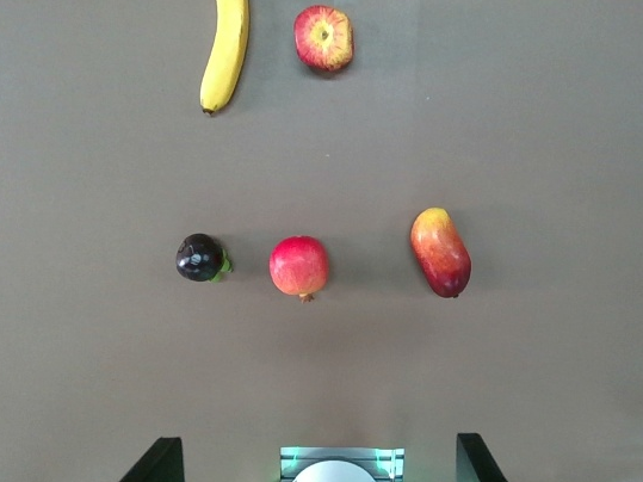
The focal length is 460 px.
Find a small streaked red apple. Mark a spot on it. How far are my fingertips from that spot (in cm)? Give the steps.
Where the fingertips would meet: at (323, 446), depth ≈ 16.4 cm
Small streaked red apple: at (322, 30), depth ≈ 51.4 cm
Ahead = object depth - fingertip depth = 51.4 - 16.4 = 35.0 cm
Right of the fingertips ≈ -2.3 cm
Down from the fingertips ≈ -33.2 cm
Total distance = √(ahead² + right² + down²) = √(35.0² + (-2.3)² + (-33.2)²) = 48.3 cm
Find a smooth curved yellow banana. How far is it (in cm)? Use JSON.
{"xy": [233, 22], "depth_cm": 52.5}
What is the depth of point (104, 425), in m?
0.705
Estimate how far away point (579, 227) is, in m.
0.620
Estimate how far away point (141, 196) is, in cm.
61.1
